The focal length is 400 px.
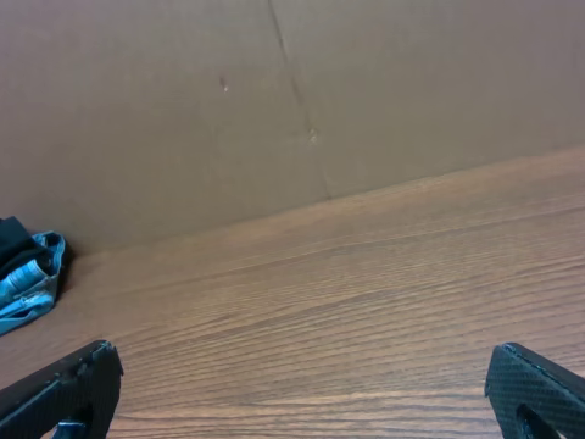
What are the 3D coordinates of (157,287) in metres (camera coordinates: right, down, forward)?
(-0.193, 0.097, 0.572)

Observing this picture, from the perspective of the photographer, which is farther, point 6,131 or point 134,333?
point 6,131

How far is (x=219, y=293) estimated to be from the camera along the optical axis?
503 millimetres

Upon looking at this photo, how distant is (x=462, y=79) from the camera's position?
1.727 ft

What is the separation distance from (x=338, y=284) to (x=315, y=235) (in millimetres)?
131

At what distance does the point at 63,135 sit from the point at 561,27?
742 mm

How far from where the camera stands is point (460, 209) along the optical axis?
49.4 centimetres

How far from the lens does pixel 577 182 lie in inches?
18.08

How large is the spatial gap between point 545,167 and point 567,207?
11.1 centimetres

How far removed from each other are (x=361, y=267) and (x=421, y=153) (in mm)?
232

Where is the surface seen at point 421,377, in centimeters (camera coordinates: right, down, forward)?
(9.8, 12.0, 29.8)

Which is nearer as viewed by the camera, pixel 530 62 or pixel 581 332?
pixel 581 332

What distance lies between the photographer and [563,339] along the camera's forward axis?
11.22 inches

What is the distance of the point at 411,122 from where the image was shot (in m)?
0.564

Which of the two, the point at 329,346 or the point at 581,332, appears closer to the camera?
the point at 581,332

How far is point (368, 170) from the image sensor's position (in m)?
0.609

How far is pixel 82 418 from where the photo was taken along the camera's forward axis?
0.272 ft

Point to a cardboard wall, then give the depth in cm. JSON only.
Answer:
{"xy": [282, 99], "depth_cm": 57.9}
